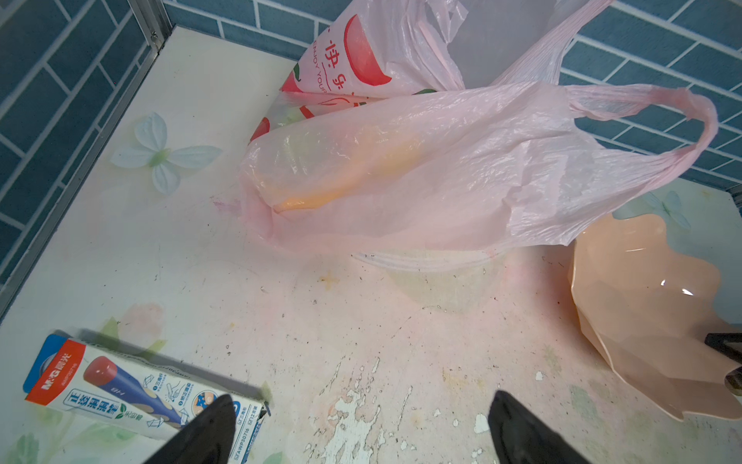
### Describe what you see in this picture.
A worn white tabletop with faded flower patterns holds plastic bags, a wavy-edged pinkish bowl and a small printed box, with blue brick-patterned walls behind and two dark gripper fingers at the bottom edge.

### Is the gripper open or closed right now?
The gripper is open, with a wide gap between its two fingers.

### Should the end effector go left or right so it's aligned with the pen carton at (132, 390)?
left

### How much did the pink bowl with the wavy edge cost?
Can't tell from the photo.

